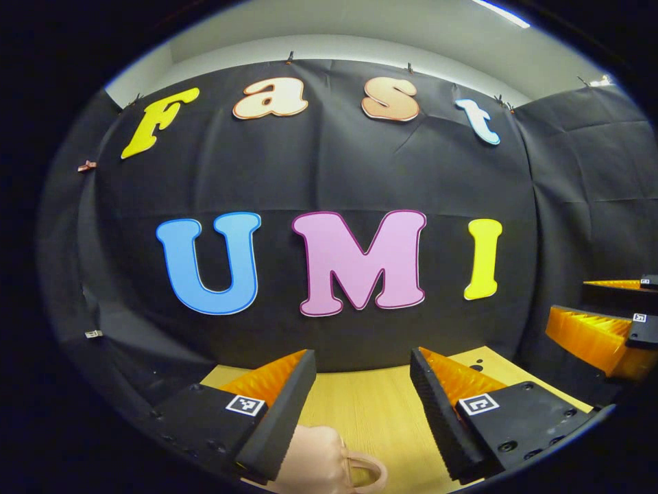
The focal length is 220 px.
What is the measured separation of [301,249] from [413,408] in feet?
1.98

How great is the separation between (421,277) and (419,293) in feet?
0.18

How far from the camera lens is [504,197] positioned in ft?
1.99

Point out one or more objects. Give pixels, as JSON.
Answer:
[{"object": "pink suitcase", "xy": [326, 470]}]

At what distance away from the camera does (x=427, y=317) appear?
61.7 centimetres

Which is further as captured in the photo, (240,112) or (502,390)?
(240,112)

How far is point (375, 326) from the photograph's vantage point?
0.61 metres

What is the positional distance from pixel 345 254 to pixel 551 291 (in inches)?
34.07

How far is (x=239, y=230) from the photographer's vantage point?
0.56 m

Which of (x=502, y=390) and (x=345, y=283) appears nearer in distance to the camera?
(x=502, y=390)

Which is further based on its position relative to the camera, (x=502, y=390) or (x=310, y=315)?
(x=310, y=315)

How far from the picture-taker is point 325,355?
2.092ft

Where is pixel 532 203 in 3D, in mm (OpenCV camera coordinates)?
(829, -220, 609)

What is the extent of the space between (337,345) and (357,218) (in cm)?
43.5

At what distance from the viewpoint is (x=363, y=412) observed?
452 mm

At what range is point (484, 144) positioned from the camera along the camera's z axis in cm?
60.1

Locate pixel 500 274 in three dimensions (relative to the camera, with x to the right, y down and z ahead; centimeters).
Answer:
(60.4, 11.3, 61.6)

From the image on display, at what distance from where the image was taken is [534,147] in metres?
0.56
